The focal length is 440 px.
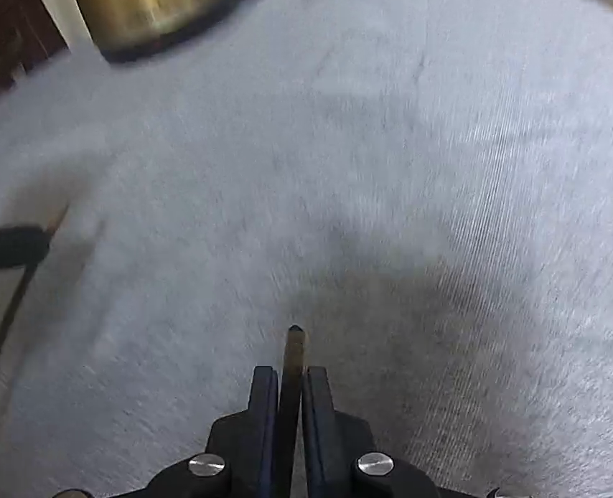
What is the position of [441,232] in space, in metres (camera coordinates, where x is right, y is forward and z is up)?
(0.054, 0.173, 0.007)

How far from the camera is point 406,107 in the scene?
22.7 cm

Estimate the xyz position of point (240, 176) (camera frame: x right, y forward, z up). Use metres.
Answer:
(-0.033, 0.220, 0.037)

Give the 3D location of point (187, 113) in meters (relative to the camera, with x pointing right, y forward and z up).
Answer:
(-0.077, 0.273, 0.090)

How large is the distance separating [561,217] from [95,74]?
404 millimetres

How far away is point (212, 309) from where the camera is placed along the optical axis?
17.3 cm

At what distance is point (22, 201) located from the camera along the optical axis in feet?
0.867

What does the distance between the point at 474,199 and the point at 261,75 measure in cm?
17.3

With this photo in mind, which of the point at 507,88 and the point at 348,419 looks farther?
the point at 507,88

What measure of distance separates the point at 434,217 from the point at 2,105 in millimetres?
506

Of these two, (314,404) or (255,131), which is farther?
(255,131)

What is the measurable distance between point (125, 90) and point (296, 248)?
0.796 feet

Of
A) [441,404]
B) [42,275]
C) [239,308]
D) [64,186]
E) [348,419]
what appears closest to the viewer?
[348,419]

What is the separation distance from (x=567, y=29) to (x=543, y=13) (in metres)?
0.030

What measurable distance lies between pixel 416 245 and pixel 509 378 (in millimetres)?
64

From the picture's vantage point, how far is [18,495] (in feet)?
0.442

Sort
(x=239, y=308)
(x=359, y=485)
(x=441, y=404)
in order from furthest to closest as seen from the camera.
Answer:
(x=239, y=308) > (x=441, y=404) > (x=359, y=485)

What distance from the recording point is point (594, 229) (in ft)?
0.513

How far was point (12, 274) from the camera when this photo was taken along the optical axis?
218 millimetres

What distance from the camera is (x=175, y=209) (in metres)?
0.216

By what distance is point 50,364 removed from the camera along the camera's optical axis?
6.82 inches

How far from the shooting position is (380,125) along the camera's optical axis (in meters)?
0.221
